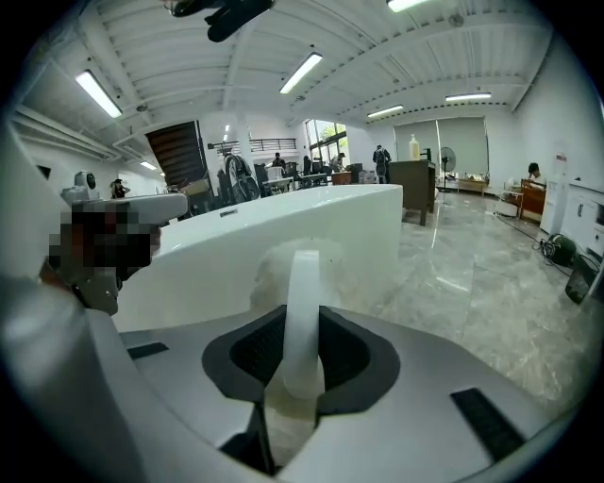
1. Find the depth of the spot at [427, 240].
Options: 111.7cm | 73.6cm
111.7cm
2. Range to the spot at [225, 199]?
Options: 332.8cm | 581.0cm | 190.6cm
332.8cm
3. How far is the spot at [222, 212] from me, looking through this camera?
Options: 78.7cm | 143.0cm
78.7cm
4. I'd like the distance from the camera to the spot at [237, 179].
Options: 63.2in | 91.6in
91.6in
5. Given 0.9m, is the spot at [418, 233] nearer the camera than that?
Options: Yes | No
No
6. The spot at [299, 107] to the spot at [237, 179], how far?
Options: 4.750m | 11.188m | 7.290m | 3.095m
3.095m
